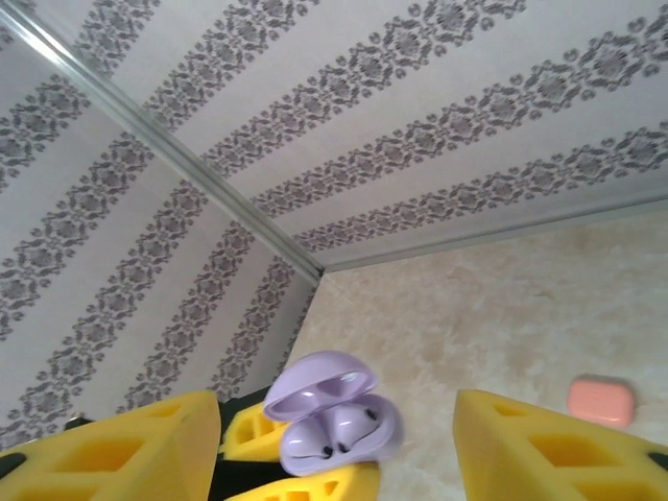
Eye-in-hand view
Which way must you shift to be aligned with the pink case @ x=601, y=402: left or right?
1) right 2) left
1)

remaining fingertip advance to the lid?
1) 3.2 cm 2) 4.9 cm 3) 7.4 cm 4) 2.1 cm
2)

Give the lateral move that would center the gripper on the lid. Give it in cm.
Left 0.4 cm.

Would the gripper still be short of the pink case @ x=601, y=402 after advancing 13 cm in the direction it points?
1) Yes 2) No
1)

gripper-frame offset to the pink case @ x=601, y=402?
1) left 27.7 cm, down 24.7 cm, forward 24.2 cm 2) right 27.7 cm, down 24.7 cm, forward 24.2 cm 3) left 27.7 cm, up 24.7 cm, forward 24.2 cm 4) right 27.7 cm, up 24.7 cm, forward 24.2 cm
2)

